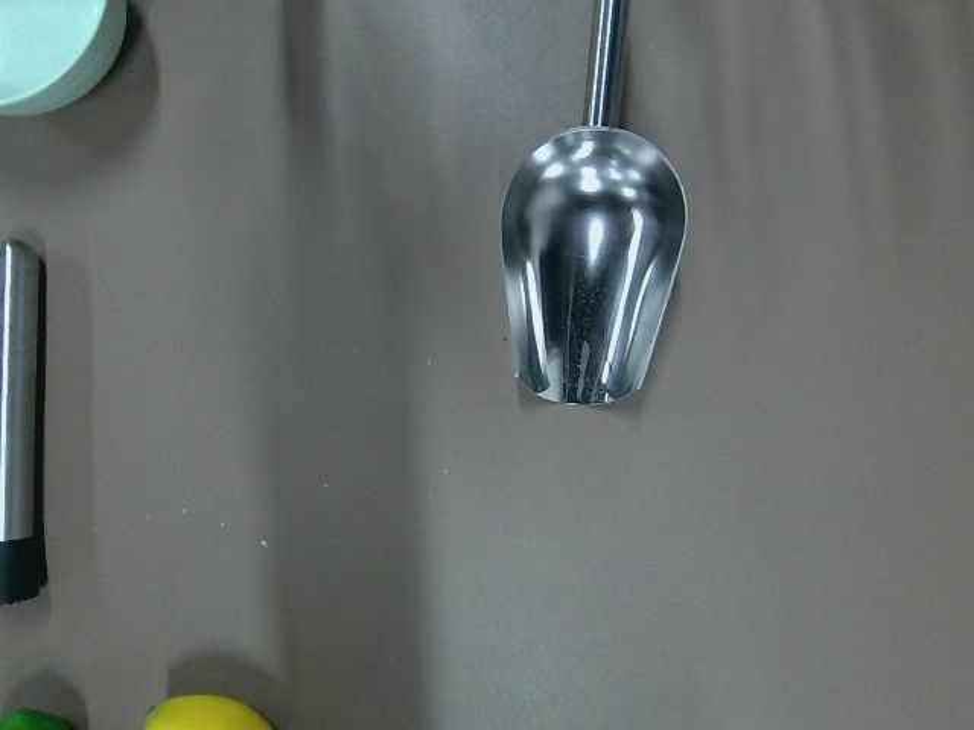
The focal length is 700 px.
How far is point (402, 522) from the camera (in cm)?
40.2
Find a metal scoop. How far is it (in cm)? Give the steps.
Pixel: (594, 224)
Edges: (506, 202), (684, 202)
Size in the image = 684 - 506 = 178 px
Actual size ≈ 9.1 cm
Depth = focal length * actual size / size in the image = 700 * 9.1 / 178 = 35.8 cm
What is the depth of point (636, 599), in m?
0.392
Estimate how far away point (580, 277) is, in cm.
37.4
